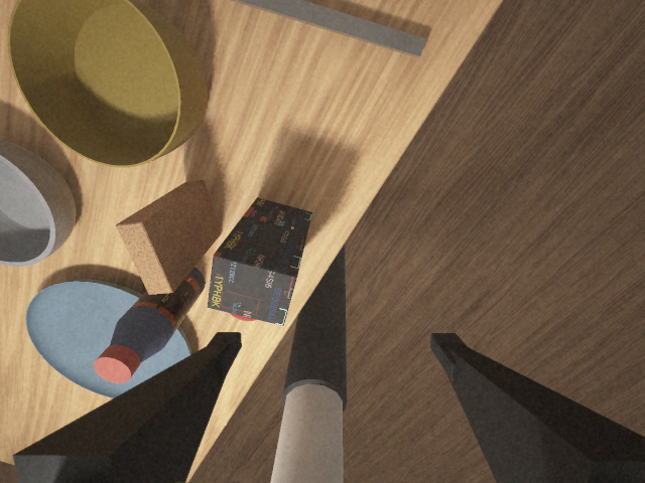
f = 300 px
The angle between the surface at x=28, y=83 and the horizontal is 90°.
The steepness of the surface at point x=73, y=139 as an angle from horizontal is 89°.
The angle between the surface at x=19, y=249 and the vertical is 14°.
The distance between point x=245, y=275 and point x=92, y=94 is 21.7 cm.
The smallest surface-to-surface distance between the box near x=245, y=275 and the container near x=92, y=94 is 7.6 cm.
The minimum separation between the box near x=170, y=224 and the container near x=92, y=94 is 3.0 cm.
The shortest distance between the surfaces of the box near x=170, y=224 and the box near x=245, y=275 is 3.1 cm.
